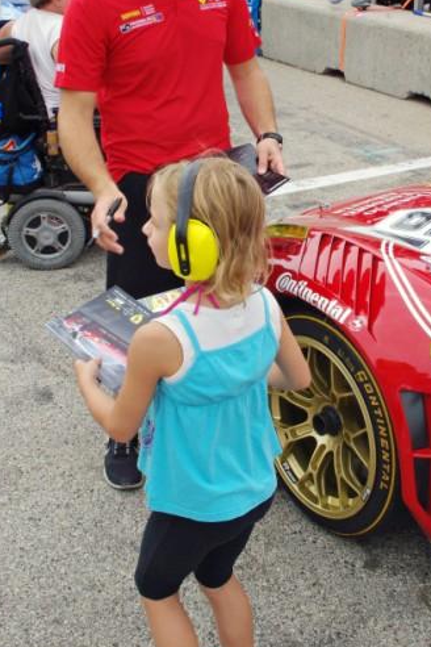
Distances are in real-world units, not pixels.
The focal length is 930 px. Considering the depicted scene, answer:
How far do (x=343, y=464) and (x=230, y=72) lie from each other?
4.45 ft

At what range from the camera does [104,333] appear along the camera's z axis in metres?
2.21

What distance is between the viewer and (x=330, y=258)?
281 centimetres

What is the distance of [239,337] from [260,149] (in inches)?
45.6

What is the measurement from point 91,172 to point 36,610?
1.24m

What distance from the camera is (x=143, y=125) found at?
107 inches

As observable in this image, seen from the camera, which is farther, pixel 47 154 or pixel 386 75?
pixel 386 75

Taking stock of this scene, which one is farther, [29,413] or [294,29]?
[294,29]

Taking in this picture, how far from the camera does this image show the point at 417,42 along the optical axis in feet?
26.2

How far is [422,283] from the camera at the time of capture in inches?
99.1

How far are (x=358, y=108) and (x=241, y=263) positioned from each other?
21.8ft

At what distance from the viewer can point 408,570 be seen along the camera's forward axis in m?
2.79

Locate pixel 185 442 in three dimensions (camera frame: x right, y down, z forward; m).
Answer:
(-0.06, 0.24, 1.92)

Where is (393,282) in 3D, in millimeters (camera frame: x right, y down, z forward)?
(501, -116, 2581)

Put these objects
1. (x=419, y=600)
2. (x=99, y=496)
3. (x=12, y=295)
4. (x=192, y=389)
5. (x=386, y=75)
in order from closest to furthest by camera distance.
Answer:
1. (x=192, y=389)
2. (x=419, y=600)
3. (x=99, y=496)
4. (x=12, y=295)
5. (x=386, y=75)

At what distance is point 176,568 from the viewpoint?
2025 millimetres

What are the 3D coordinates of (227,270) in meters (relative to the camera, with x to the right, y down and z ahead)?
(0.02, -0.10, 1.79)

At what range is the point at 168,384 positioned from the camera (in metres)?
1.85

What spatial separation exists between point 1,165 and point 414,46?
14.9 ft

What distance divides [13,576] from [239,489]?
117 cm

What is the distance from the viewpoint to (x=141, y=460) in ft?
6.92

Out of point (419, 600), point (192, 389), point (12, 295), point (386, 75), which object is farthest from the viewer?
point (386, 75)

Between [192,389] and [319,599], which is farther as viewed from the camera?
[319,599]
